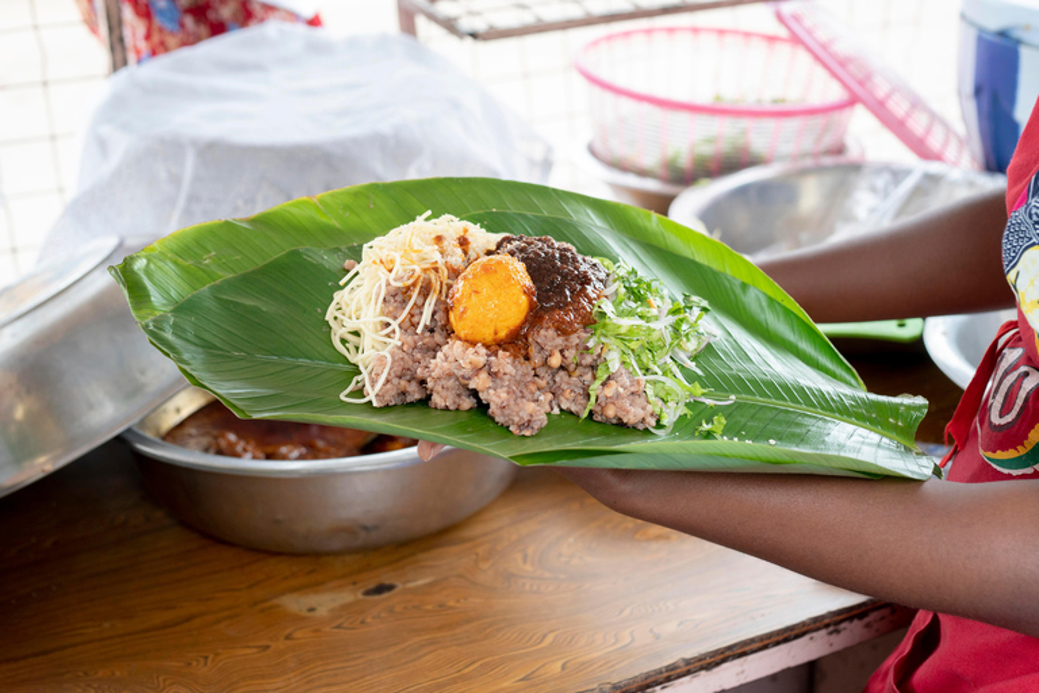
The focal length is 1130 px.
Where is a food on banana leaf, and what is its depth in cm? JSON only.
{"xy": [514, 329], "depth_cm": 69.0}
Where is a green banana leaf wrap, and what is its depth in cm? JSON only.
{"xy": [299, 368], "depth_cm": 70.9}
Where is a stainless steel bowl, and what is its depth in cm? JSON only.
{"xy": [310, 492], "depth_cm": 77.8}
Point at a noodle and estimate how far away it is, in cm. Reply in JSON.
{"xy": [407, 271], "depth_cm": 71.1}
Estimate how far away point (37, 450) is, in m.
0.758
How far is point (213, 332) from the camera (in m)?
0.695
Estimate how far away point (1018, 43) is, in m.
1.067
